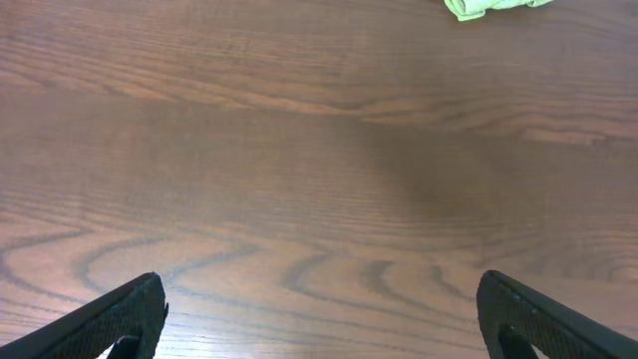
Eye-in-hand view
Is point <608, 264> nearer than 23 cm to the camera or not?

No.

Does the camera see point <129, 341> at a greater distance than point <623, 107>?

No.

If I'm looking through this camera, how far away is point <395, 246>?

38.9 cm or so.

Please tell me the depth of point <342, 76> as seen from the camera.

Somewhere near 45.4 cm.

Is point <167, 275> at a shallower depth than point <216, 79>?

Yes.

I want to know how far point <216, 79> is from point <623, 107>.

I'd say 58.1 cm.

